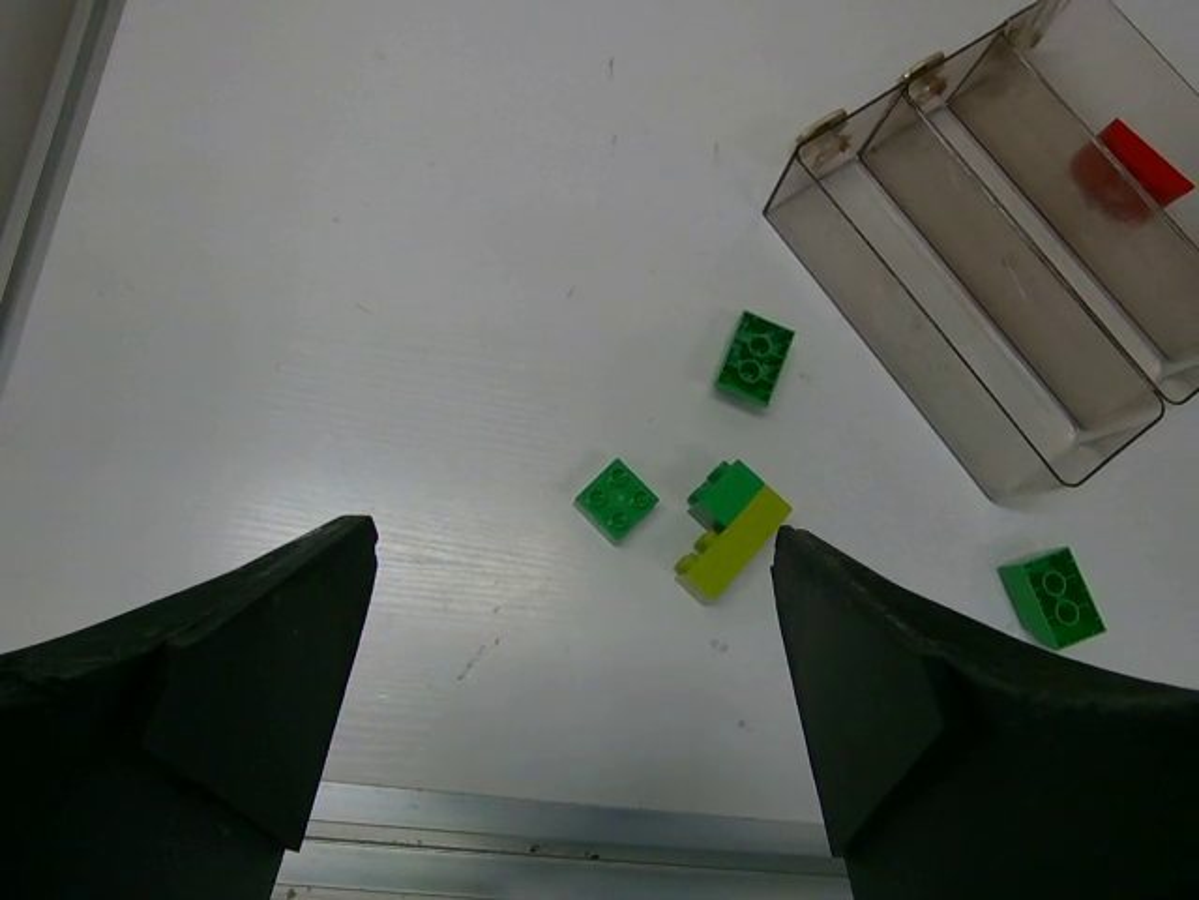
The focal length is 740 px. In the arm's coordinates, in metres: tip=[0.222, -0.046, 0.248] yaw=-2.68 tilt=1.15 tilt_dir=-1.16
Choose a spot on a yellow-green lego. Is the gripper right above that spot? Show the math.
Yellow-green lego: at (722, 554)
Spot straight below the gripper: (536, 609)
Error right in the picture ≈ 0.091 m
Error up in the picture ≈ 0.026 m
Picture right, in the arm's axes = (cos(yaw), sin(yaw)) = (cos(-2.68), sin(-2.68)) = (-0.895, -0.445)
Picture up, in the arm's axes = (-sin(yaw), cos(yaw)) = (0.445, -0.895)
Move = error right · picture right + error up · picture up = 0.091 · (-0.895, -0.445) + 0.026 · (0.445, -0.895) = (-0.070, -0.064) m
New position = tip + move = (0.222, -0.046) + (-0.070, -0.064) = (0.152, -0.110) m
Length of the move = √((-0.070)² + (-0.064)²) = 0.095 m
Lined up (within 0.02 m)? 0.095 ≥ 0.02, so no
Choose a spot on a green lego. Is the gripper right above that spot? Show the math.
Green lego: at (1046, 589)
Spot straight below the gripper: (536, 609)
Error right in the picture ≈ 0.269 m
Error up in the picture ≈ 0.011 m
Picture right, in the arm's axes = (cos(yaw), sin(yaw)) = (cos(-2.68), sin(-2.68)) = (-0.895, -0.445)
Picture up, in the arm's axes = (-sin(yaw), cos(yaw)) = (0.445, -0.895)
Move = error right · picture right + error up · picture up = 0.269 · (-0.895, -0.445) + 0.011 · (0.445, -0.895) = (-0.236, -0.130) m
New position = tip + move = (0.222, -0.046) + (-0.236, -0.130) = (-0.014, -0.176) m
Length of the move = √((-0.236)² + (-0.130)²) = 0.269 m
Lined up (within 0.02 m)? 0.269 ≥ 0.02, so no
